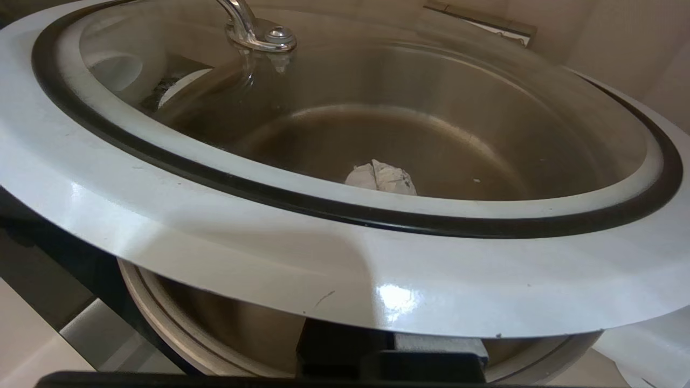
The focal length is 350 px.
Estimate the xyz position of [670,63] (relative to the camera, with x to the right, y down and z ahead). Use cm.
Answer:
(28.6, -11.9, 30.3)

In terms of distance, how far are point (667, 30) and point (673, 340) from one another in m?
0.269

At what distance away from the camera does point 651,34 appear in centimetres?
29.9

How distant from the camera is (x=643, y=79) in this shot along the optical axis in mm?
321

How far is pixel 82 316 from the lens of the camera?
0.282 meters

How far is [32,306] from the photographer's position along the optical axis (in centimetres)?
28.8

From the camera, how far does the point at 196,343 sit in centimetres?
13.8

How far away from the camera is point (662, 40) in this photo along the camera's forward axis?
0.974ft

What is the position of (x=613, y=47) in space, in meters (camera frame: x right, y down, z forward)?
(0.249, -0.140, 0.319)

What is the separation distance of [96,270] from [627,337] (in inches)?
15.70

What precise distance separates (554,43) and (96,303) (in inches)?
19.29

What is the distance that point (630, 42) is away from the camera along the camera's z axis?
1.017ft

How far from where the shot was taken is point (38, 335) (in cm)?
27.3

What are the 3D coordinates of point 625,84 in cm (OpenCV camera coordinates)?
(27.0, -10.9, 33.2)

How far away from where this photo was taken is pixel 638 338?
17.6cm

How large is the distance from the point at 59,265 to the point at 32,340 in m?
0.071
